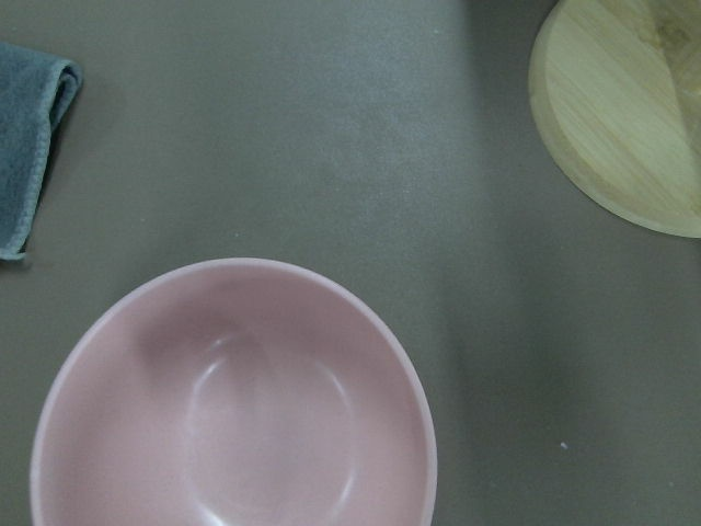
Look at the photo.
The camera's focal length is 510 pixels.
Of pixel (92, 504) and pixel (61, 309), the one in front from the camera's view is pixel (92, 504).
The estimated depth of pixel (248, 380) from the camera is 22.1cm.
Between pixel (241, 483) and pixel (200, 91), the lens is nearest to pixel (241, 483).
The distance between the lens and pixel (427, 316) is 23.0cm.
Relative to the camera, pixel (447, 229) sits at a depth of 23.9cm.
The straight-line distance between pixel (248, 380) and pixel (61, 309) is 9.9cm.
